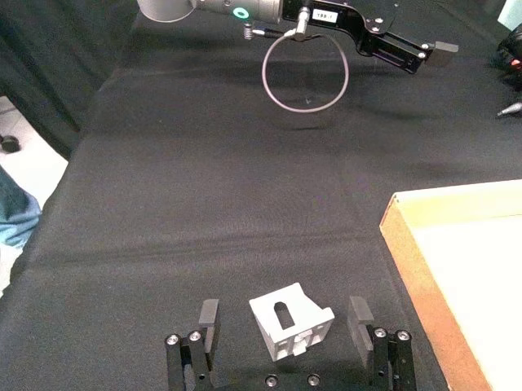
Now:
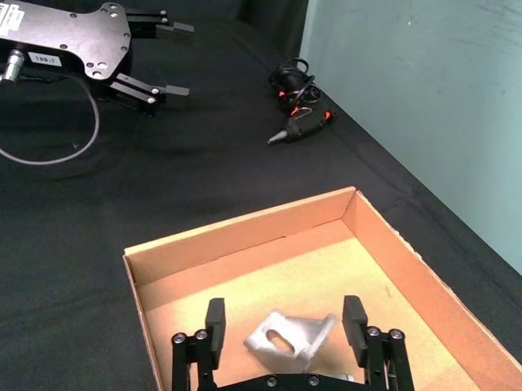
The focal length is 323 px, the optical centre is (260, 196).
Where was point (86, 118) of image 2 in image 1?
[311, 79]
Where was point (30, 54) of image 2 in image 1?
[314, 11]
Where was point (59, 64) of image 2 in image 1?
[334, 20]
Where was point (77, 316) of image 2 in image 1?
[337, 245]
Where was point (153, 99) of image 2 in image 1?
[424, 54]
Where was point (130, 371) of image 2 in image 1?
[391, 301]
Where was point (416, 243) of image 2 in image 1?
out of view
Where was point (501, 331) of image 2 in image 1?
out of view
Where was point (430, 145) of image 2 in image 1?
out of view
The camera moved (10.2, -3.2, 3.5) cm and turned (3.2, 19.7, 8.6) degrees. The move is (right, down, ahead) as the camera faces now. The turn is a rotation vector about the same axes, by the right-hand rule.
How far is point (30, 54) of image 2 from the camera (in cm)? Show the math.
Match in image 1: (314, 11)
Lens distortion: small
With the camera's turn undone = (314, 11) rotated by (-3.2, -19.7, -8.6) degrees = (175, 34)
Shift in x = 175 - 30 = 145 px
Pixels from centre = 175 - 260 = -85 px
Depth = (focal length × move right - pixels from centre × move ahead) / shift = (323 × 10.2 - (-85) × 3.5) / 145 = (3294.6 - (-297.5)) / 145 = 3592.1 / 145 = 24.8 cm
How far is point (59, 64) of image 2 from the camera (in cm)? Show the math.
Match in image 1: (334, 20)
Lens distortion: small
With the camera's turn undone = (334, 20) rotated by (-3.2, -19.7, -8.6) degrees = (196, 43)
Shift in x = 196 - 59 = 137 px
Pixels from centre = 196 - 260 = -64 px
Depth = (focal length × move right - pixels from centre × move ahead) / shift = (323 × 10.2 - (-64) × 3.5) / 137 = (3294.6 - (-224)) / 137 = 3518.6 / 137 = 25.7 cm
